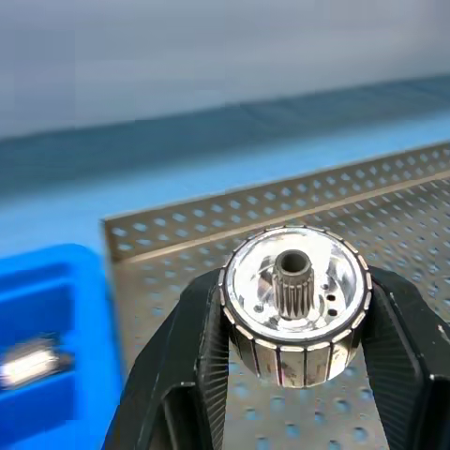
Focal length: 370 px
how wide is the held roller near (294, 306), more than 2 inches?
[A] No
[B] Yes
A
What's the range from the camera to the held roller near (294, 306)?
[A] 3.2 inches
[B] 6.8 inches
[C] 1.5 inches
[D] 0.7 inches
A
